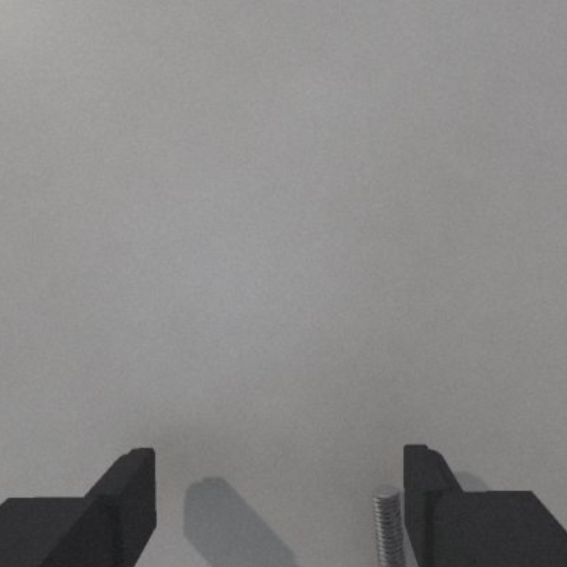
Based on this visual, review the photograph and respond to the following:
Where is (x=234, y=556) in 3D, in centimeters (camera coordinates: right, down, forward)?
(-1.4, 8.2, 15.9)

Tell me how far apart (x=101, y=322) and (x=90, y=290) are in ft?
0.034

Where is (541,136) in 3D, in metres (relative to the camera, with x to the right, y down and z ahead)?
(0.077, -0.044, 0.146)

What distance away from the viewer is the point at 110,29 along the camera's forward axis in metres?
0.155

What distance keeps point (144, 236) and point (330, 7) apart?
0.293 feet

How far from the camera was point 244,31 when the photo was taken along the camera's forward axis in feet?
0.498

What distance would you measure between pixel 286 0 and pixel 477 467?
0.152 metres

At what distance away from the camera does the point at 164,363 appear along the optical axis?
6.24 inches

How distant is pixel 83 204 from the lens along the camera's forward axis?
158mm

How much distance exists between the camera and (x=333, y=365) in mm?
154

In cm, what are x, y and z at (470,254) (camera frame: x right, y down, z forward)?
(5.6, -0.9, 15.0)

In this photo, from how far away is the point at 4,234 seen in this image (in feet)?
0.526

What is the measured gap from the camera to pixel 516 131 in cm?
14.7

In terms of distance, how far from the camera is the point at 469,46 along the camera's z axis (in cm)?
14.7

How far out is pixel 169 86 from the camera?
0.506 ft
